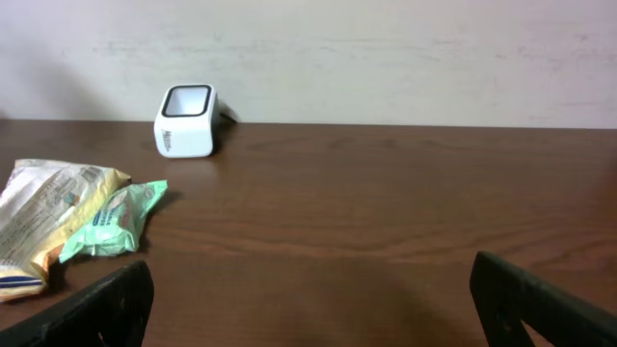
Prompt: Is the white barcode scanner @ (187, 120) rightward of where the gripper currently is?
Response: No

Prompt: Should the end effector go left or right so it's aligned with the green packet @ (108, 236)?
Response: Left

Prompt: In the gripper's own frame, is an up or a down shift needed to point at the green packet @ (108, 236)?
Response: Down

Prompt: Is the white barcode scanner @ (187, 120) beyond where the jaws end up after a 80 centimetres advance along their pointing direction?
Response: No

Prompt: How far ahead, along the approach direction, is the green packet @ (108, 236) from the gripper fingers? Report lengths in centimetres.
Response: 17.7 centimetres

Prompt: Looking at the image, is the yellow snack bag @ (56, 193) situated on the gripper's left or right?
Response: Left

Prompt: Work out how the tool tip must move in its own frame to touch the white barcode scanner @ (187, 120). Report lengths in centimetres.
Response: Left: 18.1 centimetres, then down: 5.4 centimetres, then forward: 38.6 centimetres

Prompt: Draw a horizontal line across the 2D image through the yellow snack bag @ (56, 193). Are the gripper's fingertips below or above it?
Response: Below

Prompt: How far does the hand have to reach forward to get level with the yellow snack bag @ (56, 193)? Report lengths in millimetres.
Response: 219 millimetres

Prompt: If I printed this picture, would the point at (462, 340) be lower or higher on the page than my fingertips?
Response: Lower

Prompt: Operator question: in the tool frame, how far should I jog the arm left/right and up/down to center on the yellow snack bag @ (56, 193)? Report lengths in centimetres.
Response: Left: 26.9 centimetres, then down: 8.7 centimetres

